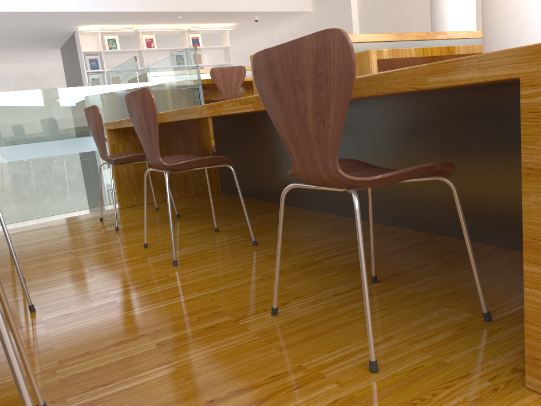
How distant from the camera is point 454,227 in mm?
1937

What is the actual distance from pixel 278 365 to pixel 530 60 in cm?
77

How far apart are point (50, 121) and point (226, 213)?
4.51 ft

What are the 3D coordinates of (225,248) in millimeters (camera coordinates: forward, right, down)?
(2180, -194, 194)

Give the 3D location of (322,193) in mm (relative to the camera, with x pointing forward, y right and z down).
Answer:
(2666, 271, -51)

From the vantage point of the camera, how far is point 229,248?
2.17 metres

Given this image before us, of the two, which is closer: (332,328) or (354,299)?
(332,328)

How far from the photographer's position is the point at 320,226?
2.39 metres

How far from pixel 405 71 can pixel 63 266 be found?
171cm

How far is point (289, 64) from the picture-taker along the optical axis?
1103 mm

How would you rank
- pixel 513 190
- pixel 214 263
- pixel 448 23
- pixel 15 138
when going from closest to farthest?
pixel 513 190
pixel 214 263
pixel 15 138
pixel 448 23

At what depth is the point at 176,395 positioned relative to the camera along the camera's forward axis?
104 centimetres

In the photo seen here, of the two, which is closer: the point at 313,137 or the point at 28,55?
the point at 313,137

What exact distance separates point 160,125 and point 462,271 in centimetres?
264

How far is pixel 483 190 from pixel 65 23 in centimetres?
819

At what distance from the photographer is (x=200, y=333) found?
1.33 metres

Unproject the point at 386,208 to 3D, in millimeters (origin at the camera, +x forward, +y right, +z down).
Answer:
(2254, 514, 26)

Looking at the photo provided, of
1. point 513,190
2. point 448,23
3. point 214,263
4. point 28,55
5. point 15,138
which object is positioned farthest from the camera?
point 28,55

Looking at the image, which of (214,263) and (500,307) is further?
(214,263)

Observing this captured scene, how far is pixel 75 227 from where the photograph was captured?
10.1 feet

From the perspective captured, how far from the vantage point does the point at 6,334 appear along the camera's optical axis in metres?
0.65

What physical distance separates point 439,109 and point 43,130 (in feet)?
8.38

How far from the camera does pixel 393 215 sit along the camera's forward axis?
2.22 metres
